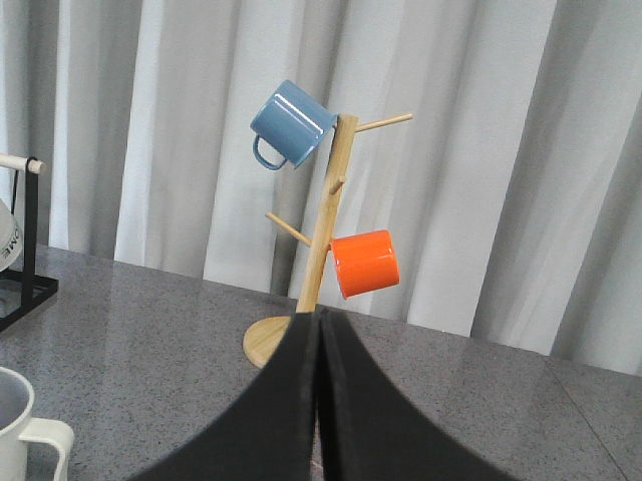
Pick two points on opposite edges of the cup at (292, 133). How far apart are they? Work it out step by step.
Actual size ≈ 6.7 cm
Edge pixels: (260, 108), (312, 150)
Size in pixels = √((312 − 260)² + (150 − 108)²) = 67 px
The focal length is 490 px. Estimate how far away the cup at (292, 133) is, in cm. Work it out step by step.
Distance = focal length × actual size ÷ size in pixels = 490 × 6.7 ÷ 67 = 49.0 cm
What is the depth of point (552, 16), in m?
0.599
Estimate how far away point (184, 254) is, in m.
0.762
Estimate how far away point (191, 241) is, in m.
0.758
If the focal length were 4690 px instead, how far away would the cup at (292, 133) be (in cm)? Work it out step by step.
Distance = focal length × actual size ÷ size in pixels = 4690 × 6.7 ÷ 67 = 469.0 cm
